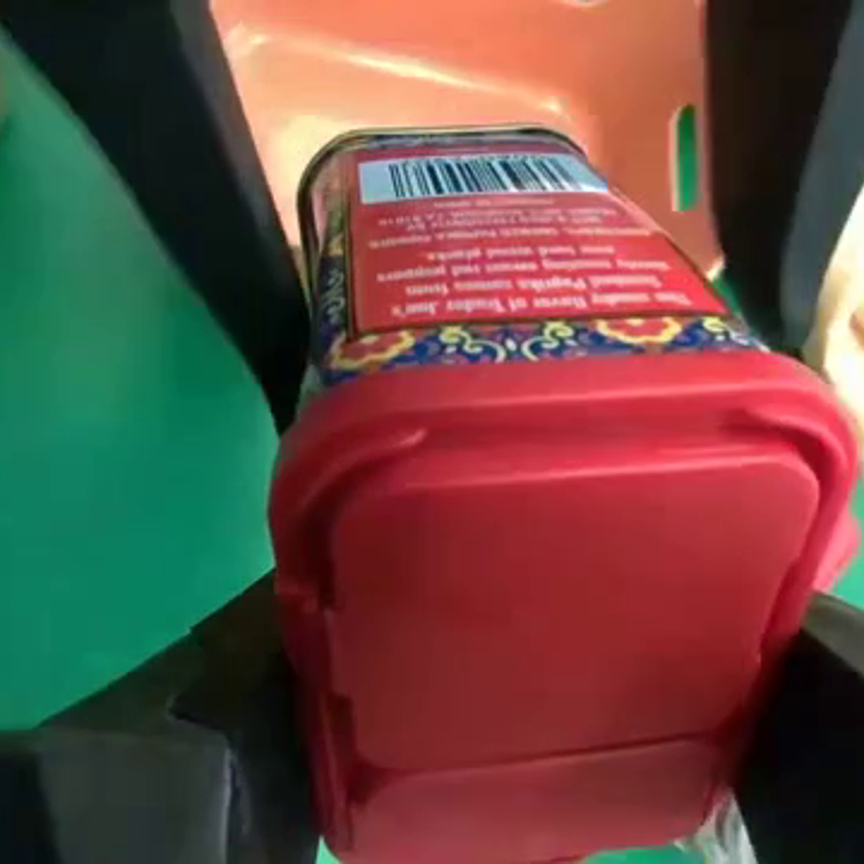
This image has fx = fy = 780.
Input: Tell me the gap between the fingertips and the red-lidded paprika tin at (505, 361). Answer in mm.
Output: 57
